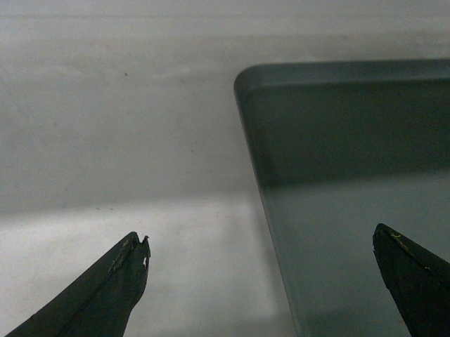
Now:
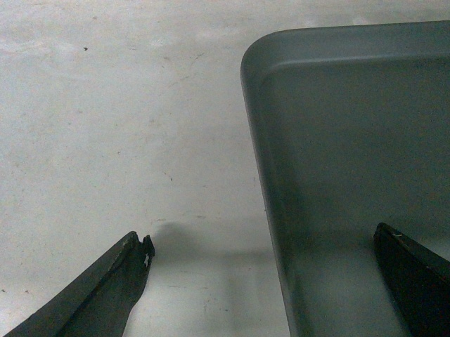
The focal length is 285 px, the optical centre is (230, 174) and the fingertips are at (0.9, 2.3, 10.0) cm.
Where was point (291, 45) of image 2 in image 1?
[265, 74]
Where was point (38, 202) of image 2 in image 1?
[110, 165]
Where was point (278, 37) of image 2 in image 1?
[256, 69]
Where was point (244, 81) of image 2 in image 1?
[236, 95]
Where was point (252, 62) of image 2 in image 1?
[240, 84]
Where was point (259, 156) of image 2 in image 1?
[246, 137]
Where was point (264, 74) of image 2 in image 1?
[248, 91]
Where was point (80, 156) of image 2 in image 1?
[132, 139]
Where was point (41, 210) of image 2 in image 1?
[113, 169]
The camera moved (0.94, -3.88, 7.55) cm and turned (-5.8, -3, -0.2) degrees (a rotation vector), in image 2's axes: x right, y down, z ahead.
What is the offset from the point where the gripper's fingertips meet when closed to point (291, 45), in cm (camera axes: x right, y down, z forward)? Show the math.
Same point in image 1: (265, 74)
Lens distortion: small
Corrected for the turn = (265, 74) rotated by (5.8, 3, 0.2) degrees = (283, 39)
Shift in x = 283 - 291 = -8 px, too small to triangulate
Depth: about 15.1 cm
Right of the camera = (x - centre x) * depth / focal length = (291 - 230) * 15.1 / 285 = 3.2 cm
Down from the camera = (y - centre y) * depth / focal length = (45 - 174) * 15.1 / 285 = -6.8 cm
Offset = (right, down, depth) - fingertips = (3.2, -6.8, 15.1) - (0.9, 2.3, 10.0) = (2.3, -9.1, 5.1) cm
Is that point where the fingertips would close? no
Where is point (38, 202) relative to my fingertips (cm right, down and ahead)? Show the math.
Same point in image 1: (110, 165)
Lens distortion: small
Corrected for the turn = (110, 165) rotated by (5.8, 3, 0.2) degrees = (126, 136)
Shift in x = 126 - 38 = 88 px
Pixels from centre = 126 - 230 = -104 px
Depth = (focal length * move right - pixels from centre * move ahead) / shift = (285 * 0.94 - (-104) * 7.55) / 88 = (267.9 - (-785.2)) / 88 = 1053.1 / 88 = 12.0 cm
Right of the camera = (x - centre x) * depth / focal length = (38 - 230) * 12.0 / 285 = -8.1 cm
Down from the camera = (y - centre y) * depth / focal length = (202 - 174) * 12.0 / 285 = 1.2 cm
Offset = (right, down, depth) - fingertips = (-8.1, 1.2, 12.0) - (0.9, 2.3, 10.0) = (-9.0, -1.1, 2.0) cm
Is that point where the fingertips would close? no
